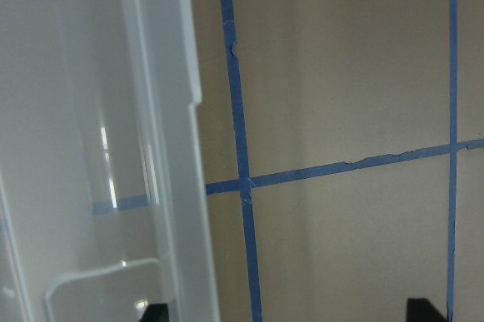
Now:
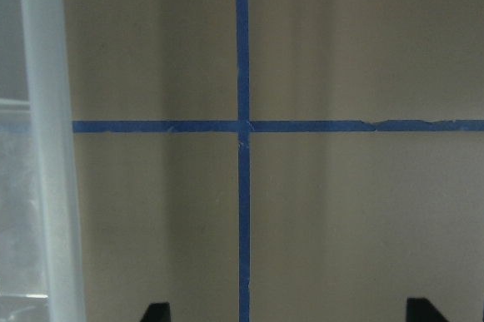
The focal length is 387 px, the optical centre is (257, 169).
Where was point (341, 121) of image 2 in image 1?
[328, 165]
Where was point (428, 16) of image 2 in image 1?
[388, 66]
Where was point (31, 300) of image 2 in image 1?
out of view
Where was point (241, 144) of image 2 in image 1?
[244, 200]
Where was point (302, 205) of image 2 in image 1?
[302, 245]
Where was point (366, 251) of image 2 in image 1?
[358, 274]
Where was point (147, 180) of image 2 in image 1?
[155, 253]
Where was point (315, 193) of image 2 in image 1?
[312, 233]
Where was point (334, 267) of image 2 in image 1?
[333, 295]
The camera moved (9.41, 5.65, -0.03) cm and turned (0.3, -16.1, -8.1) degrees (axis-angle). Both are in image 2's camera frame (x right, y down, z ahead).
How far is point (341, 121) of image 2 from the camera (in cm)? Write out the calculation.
In image 1: (328, 165)
Lens distortion: small
Without the rotation = (328, 165) rotated by (-0.3, 16.1, 8.1) degrees = (449, 186)
Parallax in x = 449 - 341 = 108 px
Pixels from centre = 449 - 257 = 192 px
Depth = (focal length * move right - pixels from centre * move ahead) / parallax = (387 * 9.41 - 192 * (-0.03)) / 108 = (3641.67 - (-5.76)) / 108 = 3647.43 / 108 = 33.8 cm
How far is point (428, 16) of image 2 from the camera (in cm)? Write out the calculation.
In image 1: (388, 66)
Lens distortion: small
Without the rotation = (388, 66) rotated by (-0.3, 16.1, 8.1) degrees = (542, 83)
Parallax in x = 542 - 428 = 114 px
Pixels from centre = 542 - 257 = 285 px
Depth = (focal length * move right - pixels from centre * move ahead) / parallax = (387 * 9.41 - 285 * (-0.03)) / 114 = (3641.67 - (-8.55)) / 114 = 3650.22 / 114 = 32.0 cm
